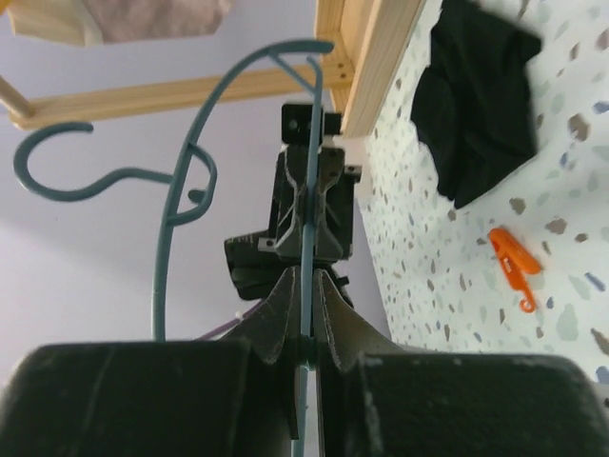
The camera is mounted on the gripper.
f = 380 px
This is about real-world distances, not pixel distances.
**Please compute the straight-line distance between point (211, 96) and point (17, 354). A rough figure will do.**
849 mm

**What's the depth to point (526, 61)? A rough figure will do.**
276 mm

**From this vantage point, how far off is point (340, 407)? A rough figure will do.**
50 mm

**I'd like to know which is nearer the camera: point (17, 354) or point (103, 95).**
point (103, 95)

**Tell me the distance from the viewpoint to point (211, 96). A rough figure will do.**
269 mm

